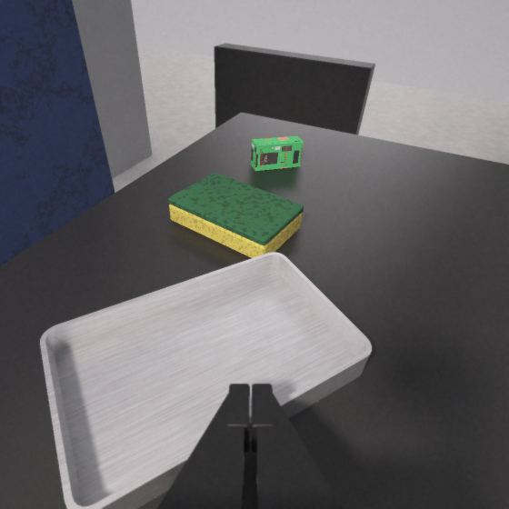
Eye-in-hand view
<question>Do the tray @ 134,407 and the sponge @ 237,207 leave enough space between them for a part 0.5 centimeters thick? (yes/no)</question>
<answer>yes</answer>
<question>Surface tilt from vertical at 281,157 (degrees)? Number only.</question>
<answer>0</answer>
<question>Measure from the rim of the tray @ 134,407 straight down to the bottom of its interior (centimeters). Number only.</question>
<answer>1.8</answer>
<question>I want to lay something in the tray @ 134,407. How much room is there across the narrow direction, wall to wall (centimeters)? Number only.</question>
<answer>9.8</answer>
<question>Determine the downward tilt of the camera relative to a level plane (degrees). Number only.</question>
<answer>39</answer>
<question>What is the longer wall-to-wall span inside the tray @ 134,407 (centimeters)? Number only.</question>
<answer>15.7</answer>
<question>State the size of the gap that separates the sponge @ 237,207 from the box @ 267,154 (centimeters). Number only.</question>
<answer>6.8</answer>
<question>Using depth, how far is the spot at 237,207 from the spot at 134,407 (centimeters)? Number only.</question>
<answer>17.6</answer>
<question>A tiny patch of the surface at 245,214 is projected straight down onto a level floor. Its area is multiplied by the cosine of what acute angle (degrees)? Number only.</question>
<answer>0</answer>
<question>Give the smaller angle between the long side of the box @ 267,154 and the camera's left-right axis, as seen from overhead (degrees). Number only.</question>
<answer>18</answer>
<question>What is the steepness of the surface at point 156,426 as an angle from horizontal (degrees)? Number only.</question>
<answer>0</answer>
